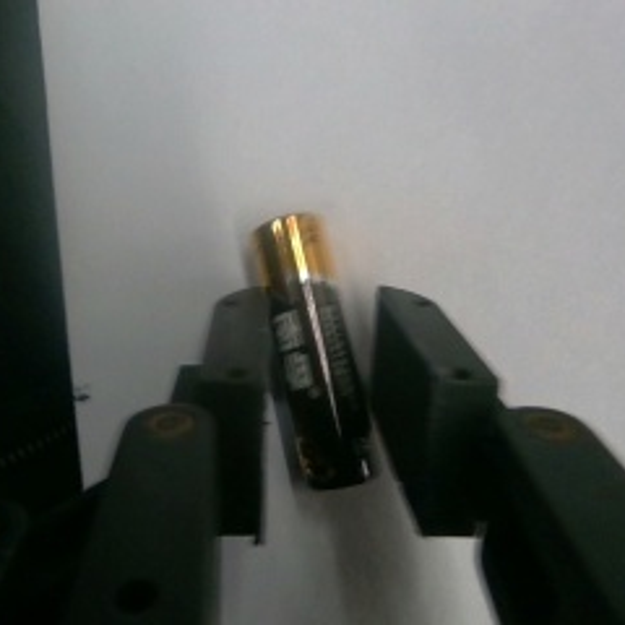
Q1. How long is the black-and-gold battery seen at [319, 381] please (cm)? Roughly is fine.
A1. about 5 cm

